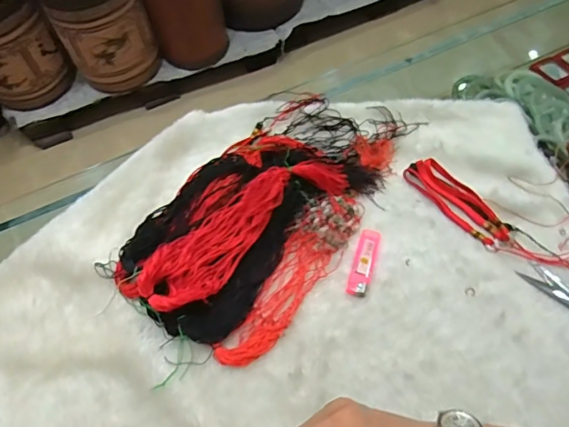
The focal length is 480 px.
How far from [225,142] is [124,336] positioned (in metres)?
0.273

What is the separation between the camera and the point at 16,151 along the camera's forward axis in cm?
182.7

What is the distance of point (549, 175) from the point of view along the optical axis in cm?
59.5

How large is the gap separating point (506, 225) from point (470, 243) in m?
0.047

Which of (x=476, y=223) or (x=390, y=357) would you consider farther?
(x=476, y=223)

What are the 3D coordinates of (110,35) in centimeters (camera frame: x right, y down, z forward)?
(-55.3, -56.5, 153.4)

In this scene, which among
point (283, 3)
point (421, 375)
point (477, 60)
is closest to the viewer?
point (421, 375)

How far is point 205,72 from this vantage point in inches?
69.47

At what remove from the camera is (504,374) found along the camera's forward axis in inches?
18.99

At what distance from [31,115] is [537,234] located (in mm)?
1698

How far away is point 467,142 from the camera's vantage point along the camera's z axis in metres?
0.610

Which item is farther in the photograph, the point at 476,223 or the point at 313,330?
the point at 476,223

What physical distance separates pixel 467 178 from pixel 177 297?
0.370 m

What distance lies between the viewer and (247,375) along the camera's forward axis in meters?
0.491

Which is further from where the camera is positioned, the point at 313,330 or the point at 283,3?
the point at 283,3

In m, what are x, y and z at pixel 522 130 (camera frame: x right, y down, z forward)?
(0.307, -0.107, 0.622)

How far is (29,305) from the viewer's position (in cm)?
53.1

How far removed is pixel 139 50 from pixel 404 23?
41.63 inches

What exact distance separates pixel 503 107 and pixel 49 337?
0.612 meters

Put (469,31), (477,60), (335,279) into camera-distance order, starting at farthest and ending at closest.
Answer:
(477,60)
(469,31)
(335,279)

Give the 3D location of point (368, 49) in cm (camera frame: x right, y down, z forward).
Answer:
(34.7, -68.1, 200.0)

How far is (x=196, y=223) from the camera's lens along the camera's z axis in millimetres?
548

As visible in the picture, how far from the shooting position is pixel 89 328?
0.518 meters
